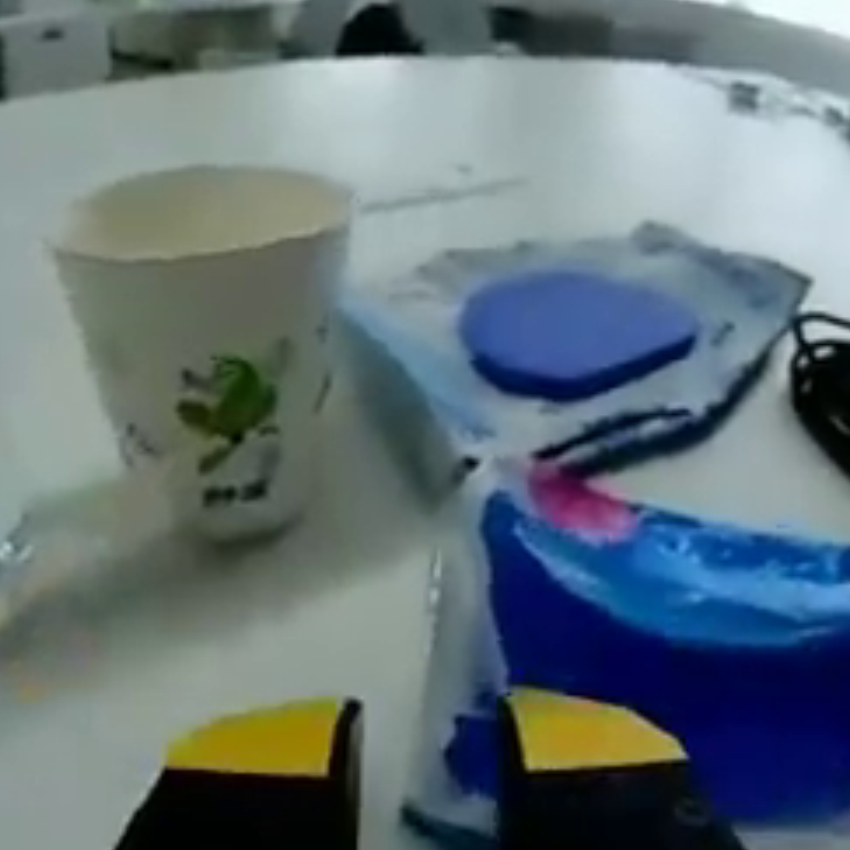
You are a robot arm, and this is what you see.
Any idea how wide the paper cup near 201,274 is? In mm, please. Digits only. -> 57
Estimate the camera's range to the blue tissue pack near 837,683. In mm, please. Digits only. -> 128
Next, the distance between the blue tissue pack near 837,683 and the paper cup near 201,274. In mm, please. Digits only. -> 155
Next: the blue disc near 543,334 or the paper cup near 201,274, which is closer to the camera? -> paper cup
